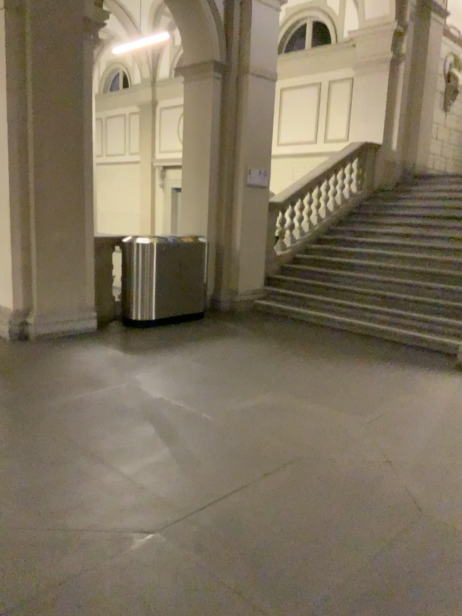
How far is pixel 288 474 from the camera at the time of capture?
2.73 meters

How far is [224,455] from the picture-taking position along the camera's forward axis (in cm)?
292

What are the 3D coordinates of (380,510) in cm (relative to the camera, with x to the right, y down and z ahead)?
(71, 99, 243)

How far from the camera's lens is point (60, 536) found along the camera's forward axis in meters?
2.13

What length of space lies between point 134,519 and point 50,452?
82 centimetres

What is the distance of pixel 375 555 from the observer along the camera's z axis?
6.91ft

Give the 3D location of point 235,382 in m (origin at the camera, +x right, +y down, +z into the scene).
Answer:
(0.05, 0.65, 4.12)

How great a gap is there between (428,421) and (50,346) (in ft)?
11.1

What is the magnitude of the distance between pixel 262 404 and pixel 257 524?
1451 mm

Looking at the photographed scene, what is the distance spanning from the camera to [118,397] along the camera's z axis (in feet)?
12.1

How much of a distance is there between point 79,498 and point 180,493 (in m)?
0.48

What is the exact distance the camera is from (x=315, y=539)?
2189 mm

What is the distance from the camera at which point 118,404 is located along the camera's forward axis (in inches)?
140

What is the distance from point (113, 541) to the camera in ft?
6.96

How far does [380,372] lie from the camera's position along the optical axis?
14.7 ft

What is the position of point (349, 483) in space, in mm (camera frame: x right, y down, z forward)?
(616, 945, 2658)

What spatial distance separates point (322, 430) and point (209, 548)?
1388 millimetres
